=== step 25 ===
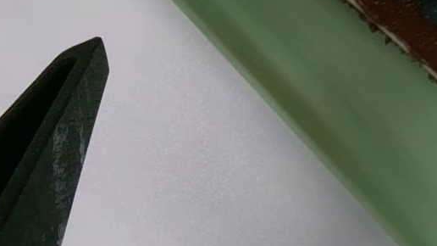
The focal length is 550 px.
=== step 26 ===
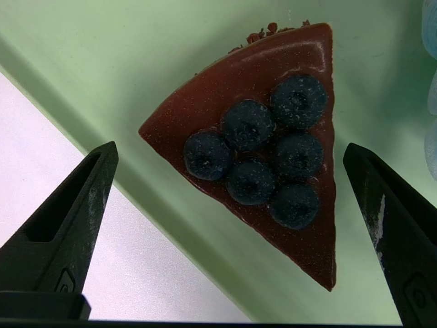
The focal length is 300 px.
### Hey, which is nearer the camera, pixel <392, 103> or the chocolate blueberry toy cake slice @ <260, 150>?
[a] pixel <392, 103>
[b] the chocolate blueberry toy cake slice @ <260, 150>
[b] the chocolate blueberry toy cake slice @ <260, 150>

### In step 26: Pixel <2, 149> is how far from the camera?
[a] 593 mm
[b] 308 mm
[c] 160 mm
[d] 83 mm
[c] 160 mm

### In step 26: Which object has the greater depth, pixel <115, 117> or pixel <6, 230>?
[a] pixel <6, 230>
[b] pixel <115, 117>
[a] pixel <6, 230>

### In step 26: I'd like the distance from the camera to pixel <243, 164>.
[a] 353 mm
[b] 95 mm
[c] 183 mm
[b] 95 mm

